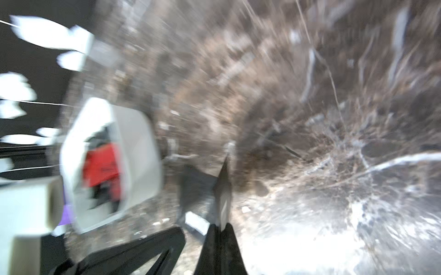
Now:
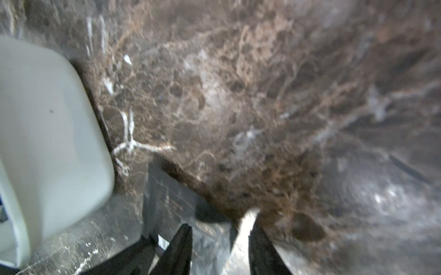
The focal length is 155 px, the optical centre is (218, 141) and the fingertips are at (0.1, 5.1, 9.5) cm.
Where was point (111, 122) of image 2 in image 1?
[163, 144]
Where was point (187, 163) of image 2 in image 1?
[202, 162]
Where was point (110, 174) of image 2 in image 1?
[162, 174]
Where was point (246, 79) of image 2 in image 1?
[227, 119]
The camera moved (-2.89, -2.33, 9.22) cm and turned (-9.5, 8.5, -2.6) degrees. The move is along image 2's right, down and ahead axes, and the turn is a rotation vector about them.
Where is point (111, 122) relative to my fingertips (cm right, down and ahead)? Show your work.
Same point in image 1: (163, 144)
Lens distortion: small
With the camera's turn undone = (163, 144) rotated by (9.5, -8.5, 2.6) degrees = (135, 114)
Parallax in x = 135 - 111 = 24 px
Pixels from centre = 135 - 218 = -83 px
Depth = (focal length * move right - pixels from centre * move ahead) / parallax = (155 * (-2.89) - (-83) * 9.22) / 24 = (-447.95 - (-765.26)) / 24 = 317.31 / 24 = 13.2 cm
Right of the camera = (x - centre x) * depth / focal length = (111 - 218) * 13.2 / 155 = -9.1 cm
Down from the camera = (y - centre y) * depth / focal length = (122 - 141) * 13.2 / 155 = -1.6 cm
Offset = (right, down, depth) - fingertips = (-9.1, -1.6, 13.2) - (0.1, 5.1, 9.5) = (-9.2, -6.7, 3.7) cm
Between the fingers? no
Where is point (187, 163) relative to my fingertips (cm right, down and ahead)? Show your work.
Same point in image 1: (202, 162)
Lens distortion: small
With the camera's turn undone = (202, 162) rotated by (9.5, -8.5, 2.6) degrees = (178, 135)
Parallax in y = 135 - 163 = -28 px
Pixels from centre = 135 - 141 = -6 px
Depth = (focal length * move down - pixels from centre * move ahead) / parallax = (155 * (-2.33) - (-6) * 9.22) / (-28) = (-361.15 - (-55.32)) / (-28) = -305.83 / (-28) = 10.9 cm
Right of the camera = (x - centre x) * depth / focal length = (187 - 218) * 10.9 / 155 = -2.2 cm
Down from the camera = (y - centre y) * depth / focal length = (163 - 141) * 10.9 / 155 = 1.5 cm
Offset = (right, down, depth) - fingertips = (-2.2, 1.5, 10.9) - (0.1, 5.1, 9.5) = (-2.3, -3.6, 1.4) cm
Between the fingers? no
